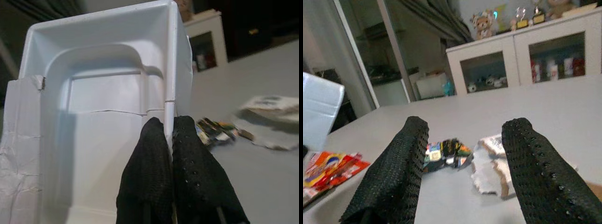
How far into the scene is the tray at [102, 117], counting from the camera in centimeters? 13.1 cm
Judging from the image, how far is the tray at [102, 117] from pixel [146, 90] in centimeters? 3.7 cm
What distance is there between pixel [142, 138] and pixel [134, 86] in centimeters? 6.2 cm
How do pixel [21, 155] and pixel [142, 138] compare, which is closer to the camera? Pixel [142, 138]
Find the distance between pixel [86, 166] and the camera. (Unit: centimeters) 12.6 cm
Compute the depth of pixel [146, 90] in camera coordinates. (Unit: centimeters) 11.9 cm
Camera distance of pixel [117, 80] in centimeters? 13.5 cm
